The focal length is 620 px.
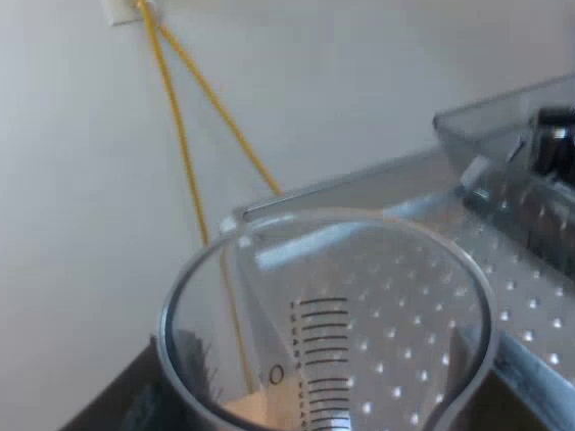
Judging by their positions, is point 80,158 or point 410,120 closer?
point 80,158

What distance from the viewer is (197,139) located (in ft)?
3.55

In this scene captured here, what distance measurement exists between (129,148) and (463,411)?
97.7 centimetres

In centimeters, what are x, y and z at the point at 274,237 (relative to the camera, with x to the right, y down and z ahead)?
(-0.3, 0.4, 12.0)

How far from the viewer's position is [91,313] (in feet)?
3.51

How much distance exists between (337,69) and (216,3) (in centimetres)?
25.0

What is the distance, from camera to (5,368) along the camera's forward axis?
3.412 ft

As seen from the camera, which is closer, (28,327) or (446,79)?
(28,327)

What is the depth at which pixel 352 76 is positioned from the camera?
1.17m

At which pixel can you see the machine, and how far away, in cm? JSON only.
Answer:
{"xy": [546, 314], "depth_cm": 31.3}

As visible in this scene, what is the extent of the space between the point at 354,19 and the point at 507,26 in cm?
31.5

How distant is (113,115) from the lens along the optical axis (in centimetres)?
100.9

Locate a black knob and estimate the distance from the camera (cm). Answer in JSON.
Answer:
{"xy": [559, 131], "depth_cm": 38.3}

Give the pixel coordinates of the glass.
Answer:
(328, 334)

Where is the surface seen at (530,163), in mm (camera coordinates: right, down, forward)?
(155, -33, 393)

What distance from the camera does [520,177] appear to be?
0.36 metres

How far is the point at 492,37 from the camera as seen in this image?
1.21 meters

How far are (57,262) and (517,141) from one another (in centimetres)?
82.1

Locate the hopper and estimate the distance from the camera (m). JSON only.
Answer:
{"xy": [532, 182], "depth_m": 0.352}

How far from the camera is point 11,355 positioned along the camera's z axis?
103.8 cm

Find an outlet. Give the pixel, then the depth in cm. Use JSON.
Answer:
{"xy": [122, 0], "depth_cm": 97.3}
